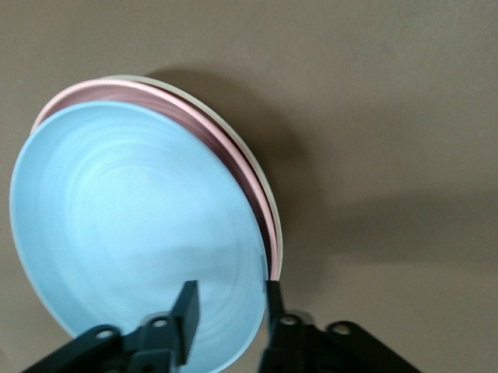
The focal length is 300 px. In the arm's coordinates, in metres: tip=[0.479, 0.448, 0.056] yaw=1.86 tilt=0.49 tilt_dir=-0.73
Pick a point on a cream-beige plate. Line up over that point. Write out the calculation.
Cream-beige plate: pixel (278, 235)
Going straight down, the gripper lands at: (248, 272)
Offset right in the image ~ 0.017 m
Offset up in the image ~ 0.026 m
Image right, in the arm's axes = (cos(yaw), sin(yaw)) = (cos(1.86), sin(1.86)) = (-0.285, 0.958)
Image up, in the arm's axes = (-sin(yaw), cos(yaw)) = (-0.958, -0.285)
Move = offset right * image right + offset up * image up = 0.017 * (-0.285, 0.958) + 0.026 * (-0.958, -0.285) = (-0.030, 0.009) m
Goal = tip + move = (0.479, 0.448) + (-0.030, 0.009) = (0.449, 0.457) m
Length of the move = sqrt((-0.030)**2 + 0.009**2) = 0.031 m
Lined up to begin with (within 0.02 m)? 0.031 >= 0.02, so no
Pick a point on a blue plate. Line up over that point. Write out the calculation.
Blue plate: pixel (124, 233)
Going straight down, the gripper lands at: (248, 272)
Offset right in the image ~ -0.098 m
Offset up in the image ~ 0.007 m
Image right, in the arm's axes = (cos(yaw), sin(yaw)) = (cos(1.86), sin(1.86)) = (-0.285, 0.958)
Image up, in the arm's axes = (-sin(yaw), cos(yaw)) = (-0.958, -0.285)
Move = offset right * image right + offset up * image up = -0.098 * (-0.285, 0.958) + 0.007 * (-0.958, -0.285) = (0.021, -0.096) m
Goal = tip + move = (0.479, 0.448) + (0.021, -0.096) = (0.500, 0.352) m
Length of the move = sqrt(0.021**2 + (-0.096)**2) = 0.098 m
Lined up to begin with (within 0.02 m)? 0.098 >= 0.02, so no
